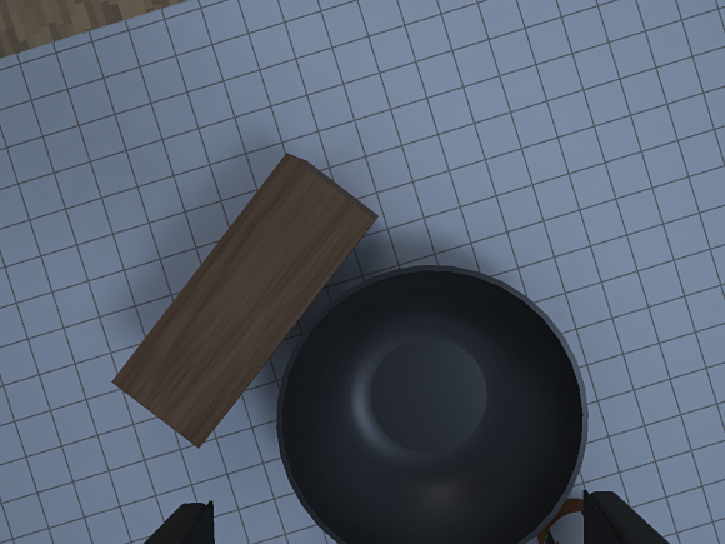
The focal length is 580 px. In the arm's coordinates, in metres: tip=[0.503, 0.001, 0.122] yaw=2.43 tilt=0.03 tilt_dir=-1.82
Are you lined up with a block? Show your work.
Block: at (245, 299)
Going straight down, the gripper lands at: (399, 331)
Gap right in the picture ≈ -0.074 m
Gap up in the picture ≈ 0.031 m
Picture right, in the arm's axes = (cos(yaw), sin(yaw)) = (cos(2.43), sin(2.43)) = (-0.757, 0.653)
Picture up, in the arm's axes = (-sin(yaw), cos(yaw)) = (-0.653, -0.757)
Move = gap right * picture right + gap up * picture up = -0.074 * (-0.757, 0.653) + 0.031 * (-0.653, -0.757) = (0.036, -0.072) m
Goal = tip + move = (0.503, 0.001) + (0.036, -0.072) = (0.539, -0.071) m
Distance to move = sqrt(0.036^2 + (-0.072)^2) = 0.080 m
Lined up (within 0.02 m)? 0.080 >= 0.02, so no
